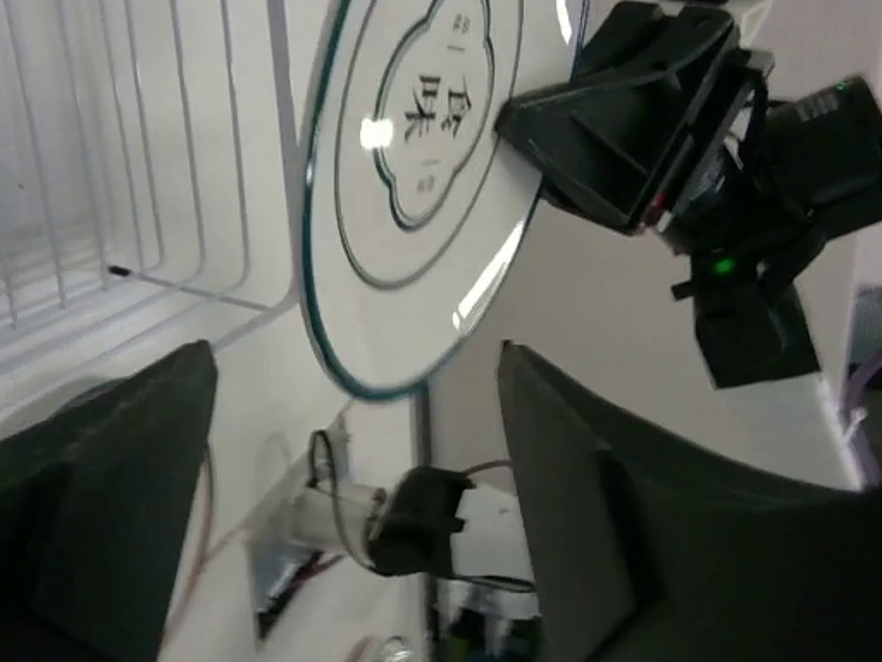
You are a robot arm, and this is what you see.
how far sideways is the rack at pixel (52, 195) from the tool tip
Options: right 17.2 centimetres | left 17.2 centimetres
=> left 17.2 centimetres
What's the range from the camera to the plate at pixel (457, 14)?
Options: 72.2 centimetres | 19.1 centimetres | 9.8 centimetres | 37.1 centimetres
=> 19.1 centimetres
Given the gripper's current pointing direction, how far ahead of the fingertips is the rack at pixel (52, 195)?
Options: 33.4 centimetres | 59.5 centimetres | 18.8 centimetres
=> 18.8 centimetres
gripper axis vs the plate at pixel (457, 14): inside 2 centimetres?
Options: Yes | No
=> No
